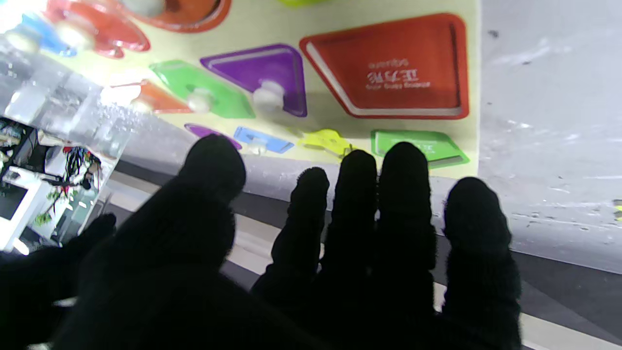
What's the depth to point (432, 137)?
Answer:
Approximately 4.9 in
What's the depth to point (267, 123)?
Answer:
Approximately 6.5 in
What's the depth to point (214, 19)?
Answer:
Approximately 3.6 in
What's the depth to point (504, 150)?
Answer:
Approximately 4.9 in
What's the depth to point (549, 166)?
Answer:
Approximately 5.0 in
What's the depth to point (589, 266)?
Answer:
Approximately 13.0 in
